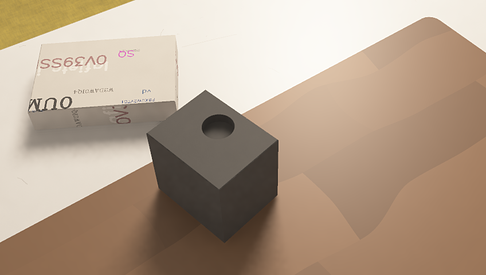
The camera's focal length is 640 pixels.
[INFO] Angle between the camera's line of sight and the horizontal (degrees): 50
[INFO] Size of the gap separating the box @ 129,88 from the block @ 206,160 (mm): 38
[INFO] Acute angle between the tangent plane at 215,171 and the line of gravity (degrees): 90
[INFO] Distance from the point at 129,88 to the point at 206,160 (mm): 128
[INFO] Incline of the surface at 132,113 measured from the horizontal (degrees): 90
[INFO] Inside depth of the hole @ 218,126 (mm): 7
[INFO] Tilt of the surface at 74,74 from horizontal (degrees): 0
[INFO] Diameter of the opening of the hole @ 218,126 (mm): 21
